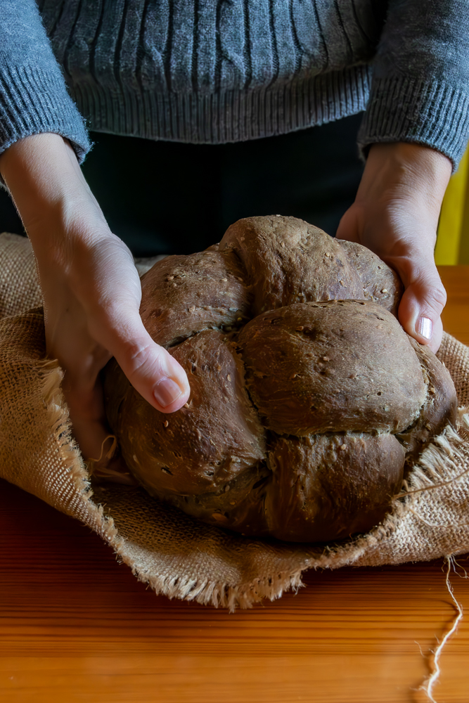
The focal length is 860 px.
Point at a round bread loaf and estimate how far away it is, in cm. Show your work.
Location: (282, 384)
Edges: (231, 227), (332, 539)
Size in the image = √((332 − 231)² + (539 − 227)²) = 328 px
Real size ≈ 20.5 cm
Distance = focal length × real size ÷ size in the image = 860 × 20.5 ÷ 328 = 53.8 cm
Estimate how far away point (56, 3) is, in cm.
70.4
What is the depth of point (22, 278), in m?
0.765
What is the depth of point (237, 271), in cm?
58.6
